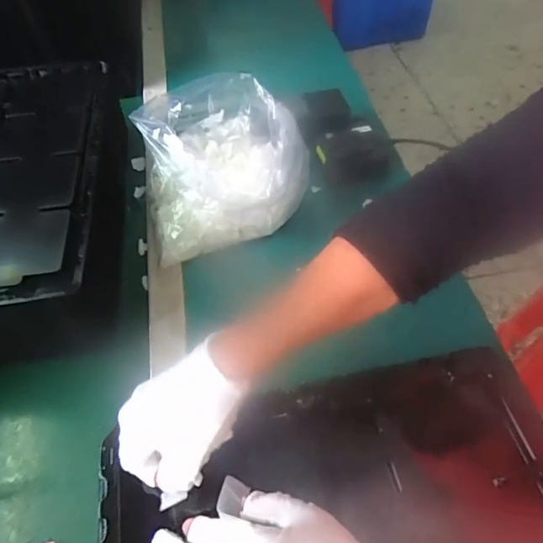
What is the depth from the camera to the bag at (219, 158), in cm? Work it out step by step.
Edge pixels: (148, 192), (305, 144)
Actual size across the line of sight: about 19.3 cm
Apparent size = sqrt((305 - 148)^2 + (192 - 144)^2) = 164 px
Focal length: about 470 px
Depth = focal length * actual size / apparent size = 470 * 19.3 / 164 = 55.3 cm
